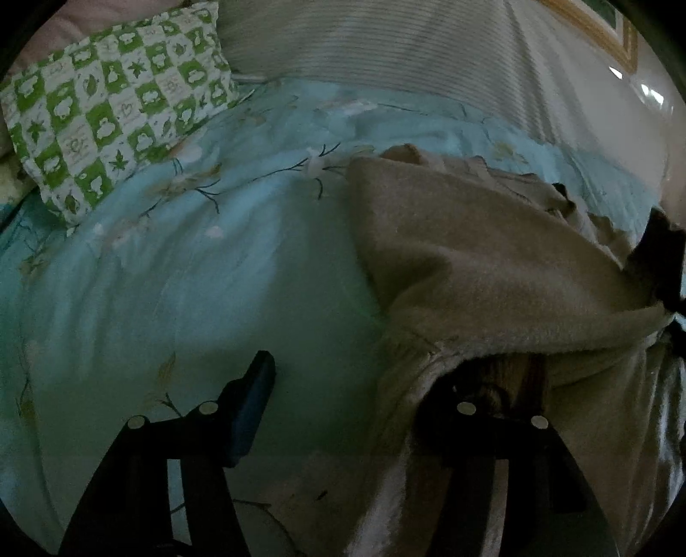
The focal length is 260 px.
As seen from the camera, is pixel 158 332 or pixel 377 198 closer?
pixel 158 332

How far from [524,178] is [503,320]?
0.261 metres

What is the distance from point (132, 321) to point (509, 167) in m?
0.412

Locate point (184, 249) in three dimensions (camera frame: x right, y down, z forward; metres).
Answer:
(-0.104, -0.027, 0.159)

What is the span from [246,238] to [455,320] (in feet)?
0.440

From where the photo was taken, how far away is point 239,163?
220 millimetres

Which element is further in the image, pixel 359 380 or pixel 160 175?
pixel 160 175

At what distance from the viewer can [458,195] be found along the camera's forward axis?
0.165 m

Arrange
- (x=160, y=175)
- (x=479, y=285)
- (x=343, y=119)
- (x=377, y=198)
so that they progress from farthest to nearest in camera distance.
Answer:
(x=343, y=119) → (x=160, y=175) → (x=377, y=198) → (x=479, y=285)

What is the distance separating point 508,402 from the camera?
101 millimetres

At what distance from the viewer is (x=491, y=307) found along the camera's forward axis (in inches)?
4.08

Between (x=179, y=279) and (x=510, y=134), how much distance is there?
47.9 centimetres

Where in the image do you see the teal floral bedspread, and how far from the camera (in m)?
[180, 300], 0.136 m

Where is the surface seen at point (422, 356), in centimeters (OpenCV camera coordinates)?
(3.3, 2.6, 9.5)

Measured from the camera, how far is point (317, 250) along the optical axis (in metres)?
0.163

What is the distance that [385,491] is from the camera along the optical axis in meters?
0.078

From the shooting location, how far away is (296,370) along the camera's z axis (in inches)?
4.73

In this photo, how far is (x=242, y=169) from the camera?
211 mm

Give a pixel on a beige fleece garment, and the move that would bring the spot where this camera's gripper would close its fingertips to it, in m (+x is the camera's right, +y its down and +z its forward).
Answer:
[472, 265], offset (0.067, -0.046, -0.011)
